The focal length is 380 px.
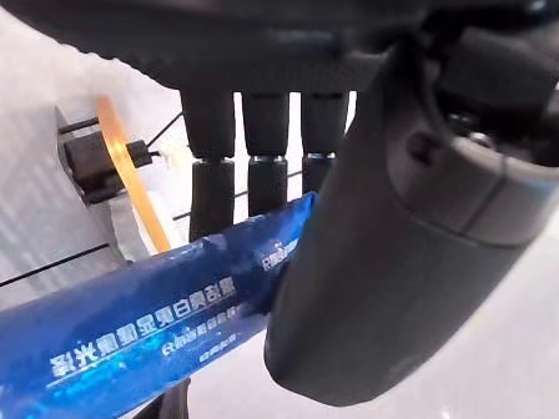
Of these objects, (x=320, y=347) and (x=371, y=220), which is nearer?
(x=371, y=220)

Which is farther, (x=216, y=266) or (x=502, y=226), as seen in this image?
(x=216, y=266)

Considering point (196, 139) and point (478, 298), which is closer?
point (478, 298)

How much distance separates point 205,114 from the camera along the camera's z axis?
13.4 centimetres

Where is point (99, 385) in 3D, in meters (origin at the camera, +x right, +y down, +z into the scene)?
(-0.041, 0.040, 0.089)

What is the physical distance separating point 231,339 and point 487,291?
2.62 inches

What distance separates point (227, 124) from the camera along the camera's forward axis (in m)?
0.139

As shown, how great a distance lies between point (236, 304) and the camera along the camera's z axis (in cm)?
10.4

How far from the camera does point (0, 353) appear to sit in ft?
0.273

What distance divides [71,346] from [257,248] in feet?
0.168

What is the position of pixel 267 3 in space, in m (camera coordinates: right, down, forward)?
(-0.001, -0.026, 0.046)

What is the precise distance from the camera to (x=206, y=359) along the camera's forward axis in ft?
0.332

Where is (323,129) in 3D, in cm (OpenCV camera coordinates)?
(1.6, -2.9, 13.2)

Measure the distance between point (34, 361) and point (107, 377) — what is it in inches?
0.62

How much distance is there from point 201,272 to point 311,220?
40 millimetres

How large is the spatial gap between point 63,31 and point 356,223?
5.3 cm

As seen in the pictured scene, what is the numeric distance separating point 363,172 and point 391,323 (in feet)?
0.099

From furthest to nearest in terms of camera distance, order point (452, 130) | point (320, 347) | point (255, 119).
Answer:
point (255, 119) → point (320, 347) → point (452, 130)

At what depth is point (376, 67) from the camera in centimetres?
6.9

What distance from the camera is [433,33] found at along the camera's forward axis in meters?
0.049

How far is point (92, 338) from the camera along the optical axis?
0.089 metres

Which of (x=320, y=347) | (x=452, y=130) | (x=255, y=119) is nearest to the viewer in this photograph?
(x=452, y=130)

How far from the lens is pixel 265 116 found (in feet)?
0.439
